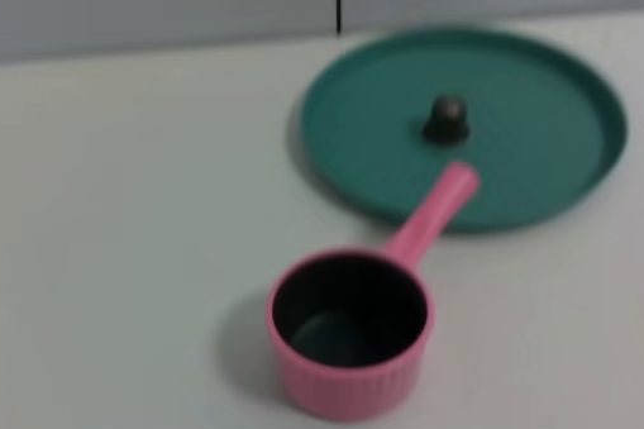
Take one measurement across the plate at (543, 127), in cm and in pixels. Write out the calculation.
True size ≈ 23.6 cm
Edge pixels: (299, 130), (625, 130)
Apparent size = 625 − 299 = 326 px
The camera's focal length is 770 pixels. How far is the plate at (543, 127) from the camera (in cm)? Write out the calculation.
Distance = focal length × true size ÷ apparent size = 770 × 23.6 ÷ 326 = 55.7 cm
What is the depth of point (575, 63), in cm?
61.5
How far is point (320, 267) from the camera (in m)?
0.455
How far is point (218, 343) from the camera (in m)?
0.474
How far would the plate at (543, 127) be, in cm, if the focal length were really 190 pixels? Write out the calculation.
Distance = focal length × true size ÷ apparent size = 190 × 23.6 ÷ 326 = 13.8 cm
